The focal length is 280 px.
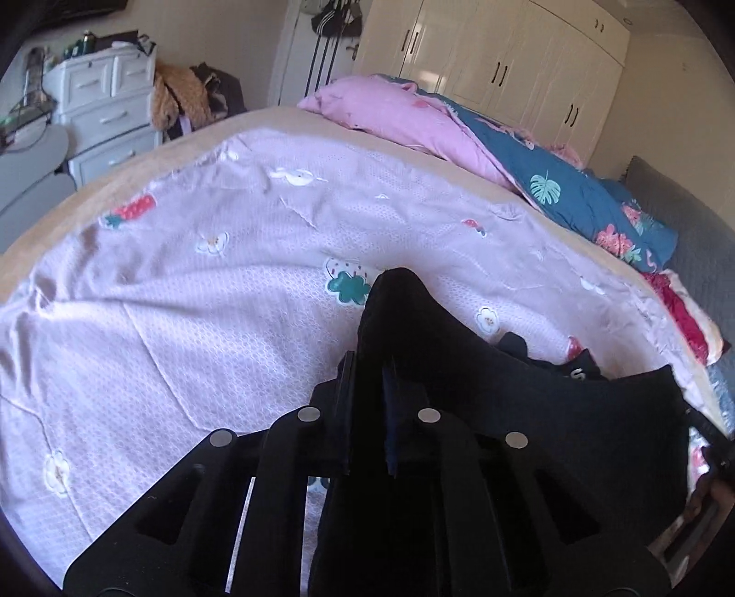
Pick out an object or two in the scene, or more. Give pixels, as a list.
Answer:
- small black garment (528, 413)

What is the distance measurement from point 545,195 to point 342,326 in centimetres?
88.6

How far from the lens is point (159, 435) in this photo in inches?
4.74

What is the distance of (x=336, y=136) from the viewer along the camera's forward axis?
75.4 cm

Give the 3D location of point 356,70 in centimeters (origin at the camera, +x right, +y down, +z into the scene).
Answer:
(-9.4, -191.0, 187.3)

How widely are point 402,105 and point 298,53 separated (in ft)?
8.185

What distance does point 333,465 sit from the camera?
62 mm

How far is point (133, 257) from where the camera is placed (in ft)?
0.666

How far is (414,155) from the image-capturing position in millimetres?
813

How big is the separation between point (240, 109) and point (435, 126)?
5.029 ft

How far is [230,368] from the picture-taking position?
16.9 cm

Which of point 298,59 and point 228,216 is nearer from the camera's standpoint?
point 228,216

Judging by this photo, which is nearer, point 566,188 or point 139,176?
point 139,176

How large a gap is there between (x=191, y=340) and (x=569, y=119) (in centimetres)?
304.1

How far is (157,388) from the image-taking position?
139 mm

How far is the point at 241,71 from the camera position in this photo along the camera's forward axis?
1.813 meters

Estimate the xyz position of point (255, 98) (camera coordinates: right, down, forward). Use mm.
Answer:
(-1180, -2055, 2304)

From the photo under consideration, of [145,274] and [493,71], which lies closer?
[145,274]
